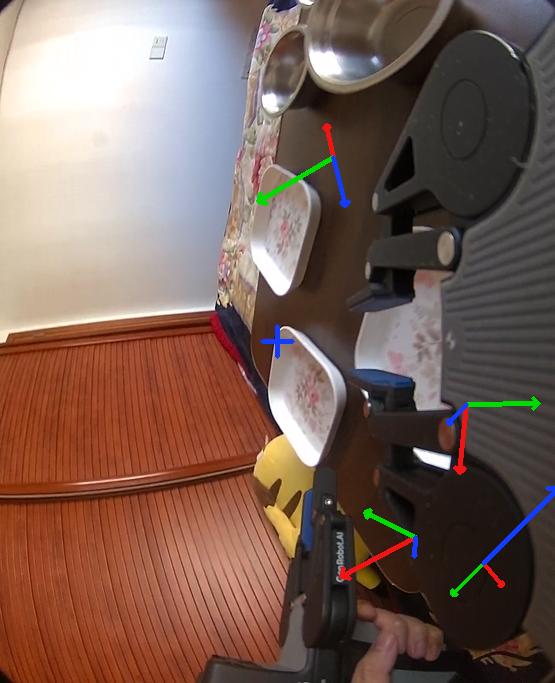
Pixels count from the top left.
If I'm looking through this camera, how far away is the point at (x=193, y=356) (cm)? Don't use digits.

one hundred twenty-seven centimetres

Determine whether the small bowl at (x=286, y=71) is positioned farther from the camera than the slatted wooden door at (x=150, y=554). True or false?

false

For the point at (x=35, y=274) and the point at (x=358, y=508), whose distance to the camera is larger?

the point at (x=35, y=274)

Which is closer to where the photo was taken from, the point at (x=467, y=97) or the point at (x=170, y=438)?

the point at (x=467, y=97)

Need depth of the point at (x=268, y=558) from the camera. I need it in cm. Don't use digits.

sixty-nine centimetres

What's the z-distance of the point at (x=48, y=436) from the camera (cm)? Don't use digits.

seventy-nine centimetres

